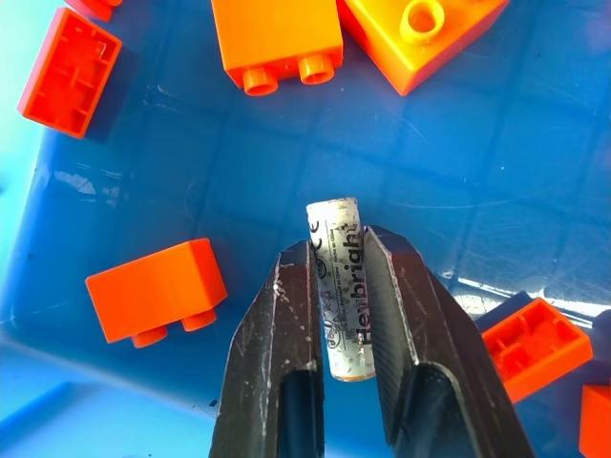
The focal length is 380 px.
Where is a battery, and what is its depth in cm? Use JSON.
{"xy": [336, 229], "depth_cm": 10.2}
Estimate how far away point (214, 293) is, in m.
0.103
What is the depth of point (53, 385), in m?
0.110
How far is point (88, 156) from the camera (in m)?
0.117
